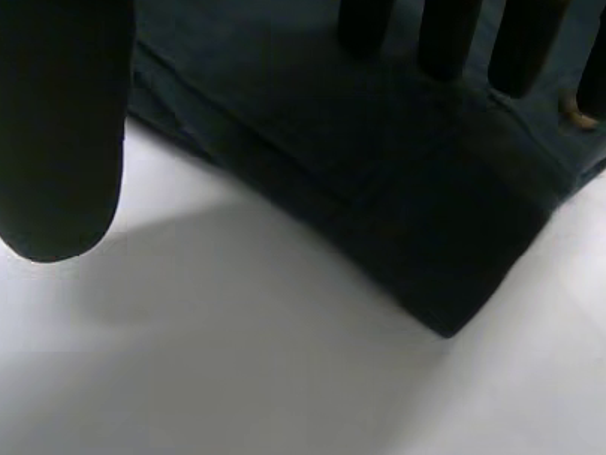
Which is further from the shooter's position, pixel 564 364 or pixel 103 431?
pixel 564 364

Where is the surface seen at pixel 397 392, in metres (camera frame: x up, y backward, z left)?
(-0.038, -0.134, -0.022)

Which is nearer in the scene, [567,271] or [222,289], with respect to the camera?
[222,289]

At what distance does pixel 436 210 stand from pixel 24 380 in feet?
0.359

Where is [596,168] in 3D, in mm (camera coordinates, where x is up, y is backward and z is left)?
(24, -227, -118)

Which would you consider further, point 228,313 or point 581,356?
point 581,356

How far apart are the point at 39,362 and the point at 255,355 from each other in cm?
4.1

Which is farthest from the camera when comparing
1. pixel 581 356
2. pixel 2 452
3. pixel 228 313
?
pixel 581 356

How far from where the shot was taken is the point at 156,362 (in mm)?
120

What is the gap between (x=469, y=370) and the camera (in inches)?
5.70

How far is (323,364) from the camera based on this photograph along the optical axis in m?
0.132

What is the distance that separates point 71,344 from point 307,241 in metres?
0.057

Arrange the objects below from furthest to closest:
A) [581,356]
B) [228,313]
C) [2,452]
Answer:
1. [581,356]
2. [228,313]
3. [2,452]

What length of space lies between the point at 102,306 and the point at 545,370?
0.113m

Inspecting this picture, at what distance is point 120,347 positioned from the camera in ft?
0.390

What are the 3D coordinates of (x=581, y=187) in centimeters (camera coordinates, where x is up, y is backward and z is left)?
(1.5, -21.3, -10.5)

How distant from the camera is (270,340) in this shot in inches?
5.15

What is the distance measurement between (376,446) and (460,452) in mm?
21

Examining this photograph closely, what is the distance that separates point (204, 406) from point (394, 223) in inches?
2.80

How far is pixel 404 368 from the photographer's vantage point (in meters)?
0.138

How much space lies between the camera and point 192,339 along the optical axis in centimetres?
12.5

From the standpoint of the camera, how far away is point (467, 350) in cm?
14.9

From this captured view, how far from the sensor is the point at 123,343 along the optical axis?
120mm
